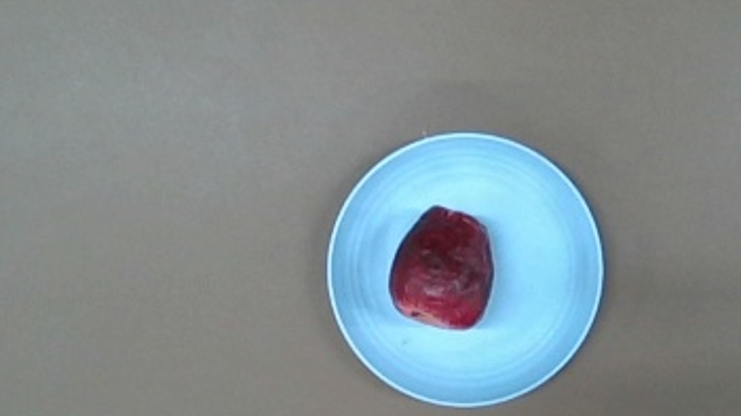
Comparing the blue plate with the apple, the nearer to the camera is the apple.
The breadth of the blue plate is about 7.8 in.
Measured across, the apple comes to 2.5 in.
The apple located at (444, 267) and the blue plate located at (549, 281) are 4.4 in apart.
